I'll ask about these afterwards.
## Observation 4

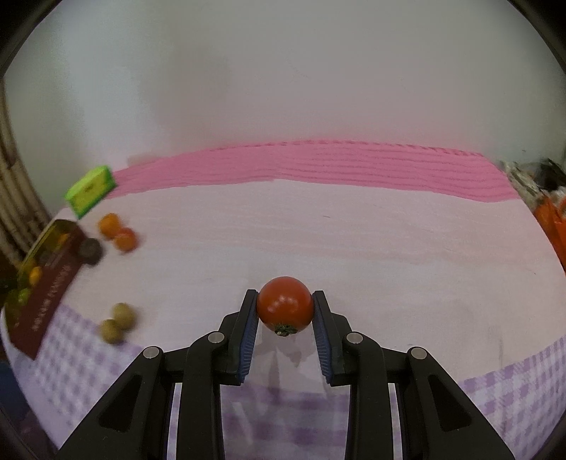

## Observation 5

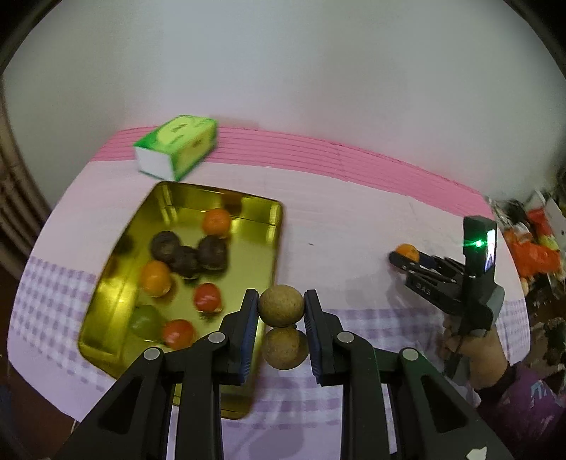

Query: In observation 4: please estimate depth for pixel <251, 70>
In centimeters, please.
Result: 30.2 cm.
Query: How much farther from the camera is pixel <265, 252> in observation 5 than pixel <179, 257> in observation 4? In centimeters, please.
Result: 5.5 cm.
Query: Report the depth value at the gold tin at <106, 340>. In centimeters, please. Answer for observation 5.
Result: 16.6 cm.
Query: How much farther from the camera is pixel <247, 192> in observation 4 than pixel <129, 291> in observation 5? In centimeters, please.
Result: 7.9 cm.
